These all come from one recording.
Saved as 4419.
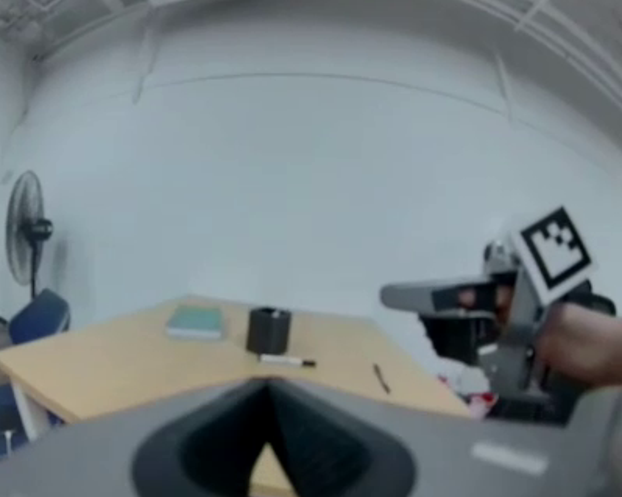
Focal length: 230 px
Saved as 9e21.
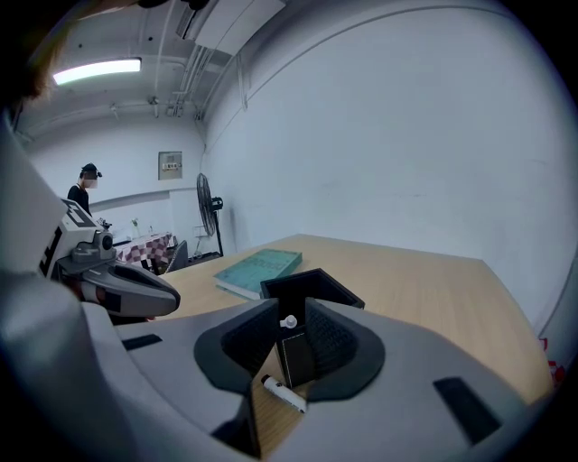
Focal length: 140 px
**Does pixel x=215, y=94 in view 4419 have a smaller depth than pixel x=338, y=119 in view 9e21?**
No

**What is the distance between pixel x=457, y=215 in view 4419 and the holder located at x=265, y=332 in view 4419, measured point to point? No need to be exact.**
4 ft

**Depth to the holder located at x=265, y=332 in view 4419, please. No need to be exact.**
2 ft

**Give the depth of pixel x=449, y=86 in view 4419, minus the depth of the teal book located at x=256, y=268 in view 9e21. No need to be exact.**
3 ft

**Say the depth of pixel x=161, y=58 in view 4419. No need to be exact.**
4 ft

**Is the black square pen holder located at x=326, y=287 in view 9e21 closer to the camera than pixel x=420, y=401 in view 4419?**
Yes

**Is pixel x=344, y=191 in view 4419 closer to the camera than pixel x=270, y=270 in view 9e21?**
No

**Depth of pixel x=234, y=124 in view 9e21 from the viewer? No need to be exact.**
4 ft

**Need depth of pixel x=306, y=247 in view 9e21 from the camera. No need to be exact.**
2 ft

